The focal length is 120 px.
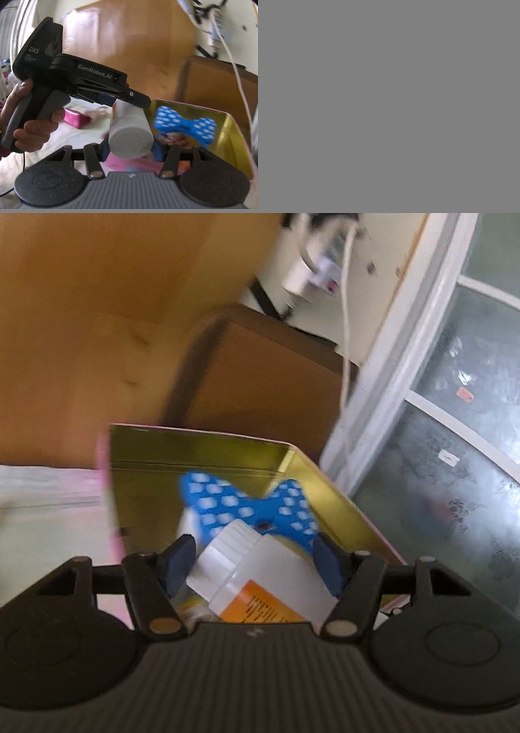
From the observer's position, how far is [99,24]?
437 millimetres

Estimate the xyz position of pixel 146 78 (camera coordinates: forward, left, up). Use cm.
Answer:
(46.8, -5.7, 13.0)

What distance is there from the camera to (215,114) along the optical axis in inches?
14.07

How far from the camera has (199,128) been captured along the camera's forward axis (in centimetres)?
24.5

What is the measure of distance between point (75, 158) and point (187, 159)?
87 mm

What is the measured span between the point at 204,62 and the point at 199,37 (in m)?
0.100

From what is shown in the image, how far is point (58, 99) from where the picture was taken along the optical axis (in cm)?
11.9

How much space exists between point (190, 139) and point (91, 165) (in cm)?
25.4

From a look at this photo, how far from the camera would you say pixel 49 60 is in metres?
0.091

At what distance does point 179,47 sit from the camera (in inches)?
14.31

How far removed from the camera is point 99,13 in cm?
41.7

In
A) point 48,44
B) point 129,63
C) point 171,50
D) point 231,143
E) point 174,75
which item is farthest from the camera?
point 129,63

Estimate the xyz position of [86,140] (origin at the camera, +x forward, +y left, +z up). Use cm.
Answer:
(31.6, 13.1, -8.5)

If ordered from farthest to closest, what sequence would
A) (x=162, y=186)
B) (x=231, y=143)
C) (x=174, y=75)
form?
(x=174, y=75), (x=231, y=143), (x=162, y=186)

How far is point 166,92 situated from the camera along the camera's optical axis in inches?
18.07

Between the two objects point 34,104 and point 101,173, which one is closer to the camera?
point 101,173

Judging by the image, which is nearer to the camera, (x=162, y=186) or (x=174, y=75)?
(x=162, y=186)

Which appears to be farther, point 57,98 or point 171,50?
point 171,50

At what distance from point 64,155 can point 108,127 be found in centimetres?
32.0

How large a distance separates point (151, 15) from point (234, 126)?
1.589 ft

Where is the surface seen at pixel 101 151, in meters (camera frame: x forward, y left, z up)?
(0.094, 0.026, -0.034)

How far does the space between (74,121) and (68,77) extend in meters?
0.300

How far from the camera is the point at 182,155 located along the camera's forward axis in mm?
82
